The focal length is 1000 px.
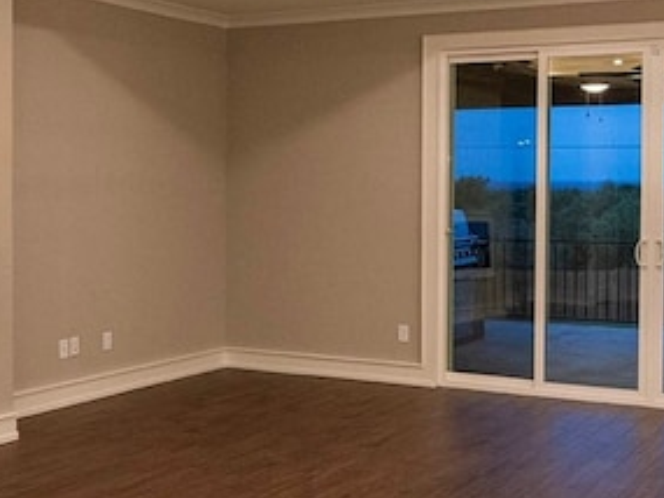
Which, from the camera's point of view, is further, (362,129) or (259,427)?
(362,129)

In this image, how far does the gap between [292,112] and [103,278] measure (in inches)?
75.3

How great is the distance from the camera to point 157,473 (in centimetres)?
499

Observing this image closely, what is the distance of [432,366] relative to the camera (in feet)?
23.4

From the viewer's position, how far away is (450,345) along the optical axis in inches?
281

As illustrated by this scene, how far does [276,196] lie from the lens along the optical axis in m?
7.65

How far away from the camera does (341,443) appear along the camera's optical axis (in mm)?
5560

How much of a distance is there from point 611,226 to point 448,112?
1383 millimetres

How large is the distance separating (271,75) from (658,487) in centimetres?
426

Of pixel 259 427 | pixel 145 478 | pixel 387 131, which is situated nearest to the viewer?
pixel 145 478

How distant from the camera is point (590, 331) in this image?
6.73 meters

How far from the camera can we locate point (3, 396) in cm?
560

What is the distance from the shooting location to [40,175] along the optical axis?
20.4 ft

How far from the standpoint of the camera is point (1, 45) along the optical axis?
18.0 feet

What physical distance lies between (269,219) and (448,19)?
2039mm

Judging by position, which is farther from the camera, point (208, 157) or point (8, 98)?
point (208, 157)

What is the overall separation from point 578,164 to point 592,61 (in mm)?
686

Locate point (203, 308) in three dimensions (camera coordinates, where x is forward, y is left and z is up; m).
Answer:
(7.67, 0.97, -0.45)

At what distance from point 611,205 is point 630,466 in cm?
208

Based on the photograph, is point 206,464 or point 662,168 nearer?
point 206,464

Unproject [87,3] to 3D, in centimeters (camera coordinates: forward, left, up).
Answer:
(643, 158, 159)

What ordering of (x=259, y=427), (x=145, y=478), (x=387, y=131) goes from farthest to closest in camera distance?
1. (x=387, y=131)
2. (x=259, y=427)
3. (x=145, y=478)

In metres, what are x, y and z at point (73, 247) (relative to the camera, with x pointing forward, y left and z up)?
(6.46, 1.65, 0.01)
